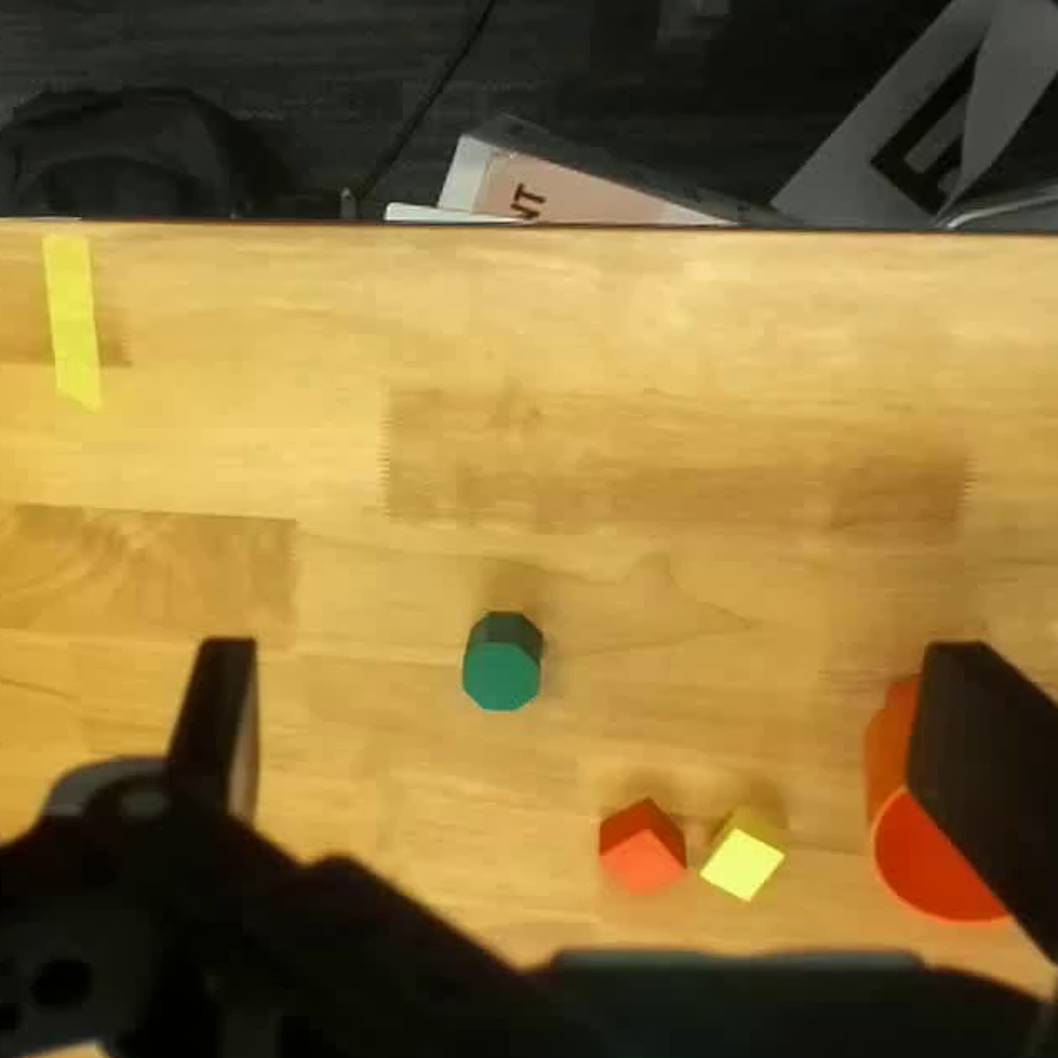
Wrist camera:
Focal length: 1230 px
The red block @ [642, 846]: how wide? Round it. Around 4 cm across.
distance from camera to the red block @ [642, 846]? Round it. Approximately 63 cm.
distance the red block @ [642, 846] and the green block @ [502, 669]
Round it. About 13 cm apart.
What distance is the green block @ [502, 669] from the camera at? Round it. Somewhere near 59 cm.
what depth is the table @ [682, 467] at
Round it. It's 58 cm away.
